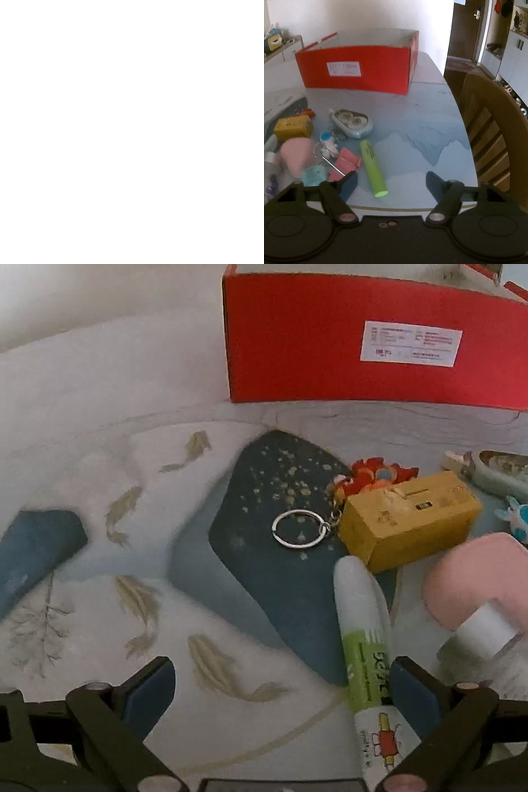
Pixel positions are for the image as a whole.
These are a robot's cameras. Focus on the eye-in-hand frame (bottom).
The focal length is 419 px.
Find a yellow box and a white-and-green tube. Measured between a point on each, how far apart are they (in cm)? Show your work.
Yellow box: pixel (410, 521), depth ≈ 19.6 cm
White-and-green tube: pixel (368, 655), depth ≈ 16.7 cm
Gap in the image plane ≈ 6.4 cm
Depth gap = 19.6 - 16.7 = 2.9 cm
Straight-line distance = sqrt(gap in the image plane^2 + depth gap^2) = sqrt(6.4^2 + 2.9^2) = 7.0 cm
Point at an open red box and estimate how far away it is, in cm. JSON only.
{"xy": [388, 342], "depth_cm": 27.8}
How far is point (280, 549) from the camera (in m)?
0.225
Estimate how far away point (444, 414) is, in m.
0.317
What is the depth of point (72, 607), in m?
0.201
